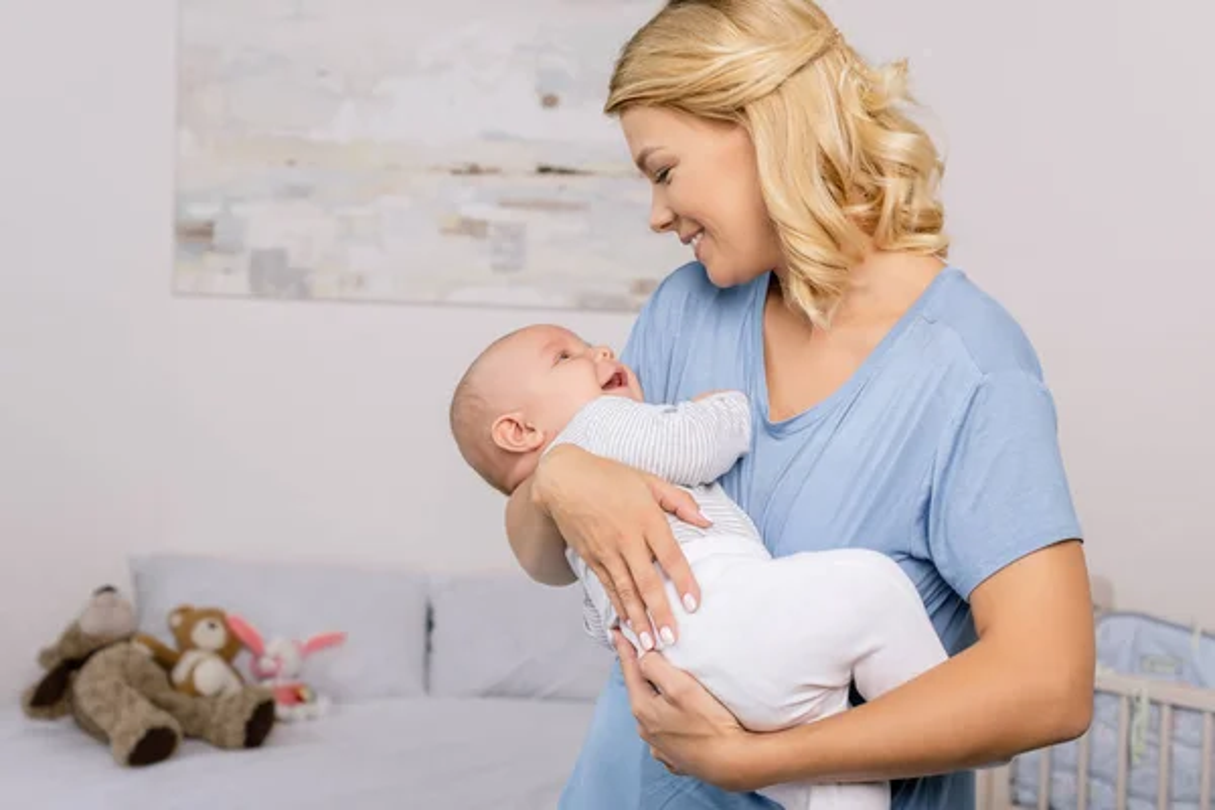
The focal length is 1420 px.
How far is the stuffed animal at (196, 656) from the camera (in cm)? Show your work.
Edges: (136, 641), (242, 641)
Real span ≈ 24.2 cm
Span in the image = 242 − 136 = 106 px
Depth = focal length × real span ÷ span in the image = 1420 × 24.2 ÷ 106 = 324.2 cm
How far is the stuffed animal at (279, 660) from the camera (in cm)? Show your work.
Edges: (233, 634), (346, 634)
Real span ≈ 26.2 cm
Span in the image = 346 − 233 = 113 px
Depth = focal length × real span ÷ span in the image = 1420 × 26.2 ÷ 113 = 329.2 cm
